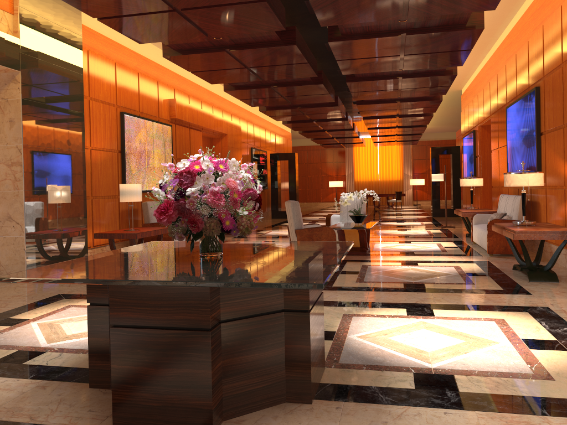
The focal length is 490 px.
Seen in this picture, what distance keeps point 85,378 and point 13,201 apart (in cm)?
422

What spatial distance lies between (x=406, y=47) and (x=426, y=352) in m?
5.47

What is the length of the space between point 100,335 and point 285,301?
113cm

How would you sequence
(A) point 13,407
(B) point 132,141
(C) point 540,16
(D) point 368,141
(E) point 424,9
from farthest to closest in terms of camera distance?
1. (D) point 368,141
2. (B) point 132,141
3. (C) point 540,16
4. (E) point 424,9
5. (A) point 13,407

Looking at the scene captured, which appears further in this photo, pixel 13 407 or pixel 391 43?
pixel 391 43

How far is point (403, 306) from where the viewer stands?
4.62m

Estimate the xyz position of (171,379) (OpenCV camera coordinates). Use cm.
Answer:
(-53, 88, 232)

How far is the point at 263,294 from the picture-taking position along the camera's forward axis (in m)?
2.54

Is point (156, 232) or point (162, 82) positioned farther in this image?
point (162, 82)

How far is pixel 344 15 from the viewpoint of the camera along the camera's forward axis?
240 inches

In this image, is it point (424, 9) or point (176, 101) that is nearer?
point (424, 9)

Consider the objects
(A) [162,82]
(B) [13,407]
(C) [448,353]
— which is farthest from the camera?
(A) [162,82]

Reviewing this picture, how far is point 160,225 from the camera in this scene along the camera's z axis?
8.65 meters

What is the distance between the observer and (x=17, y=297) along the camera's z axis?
5454 millimetres

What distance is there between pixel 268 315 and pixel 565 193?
536cm

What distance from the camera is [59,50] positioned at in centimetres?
710

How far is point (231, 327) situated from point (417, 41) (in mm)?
6081

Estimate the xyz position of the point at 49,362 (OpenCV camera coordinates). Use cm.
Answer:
(-158, 115, 332)

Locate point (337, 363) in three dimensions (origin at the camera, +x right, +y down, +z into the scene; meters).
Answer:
(0.35, 1.10, 3.17)

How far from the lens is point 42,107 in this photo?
265 inches

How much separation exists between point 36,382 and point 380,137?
1969cm

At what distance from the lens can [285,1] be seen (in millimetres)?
7942

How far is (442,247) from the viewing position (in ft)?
29.2
